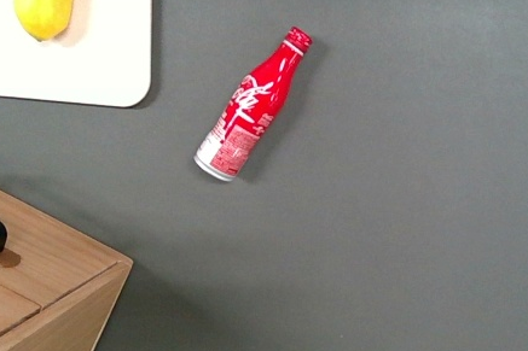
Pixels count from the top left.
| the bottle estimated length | 7.3 inches. |
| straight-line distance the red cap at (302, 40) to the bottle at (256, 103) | 3.3 inches. |
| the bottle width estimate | 1.9 inches. |
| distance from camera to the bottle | 19.8 inches. |
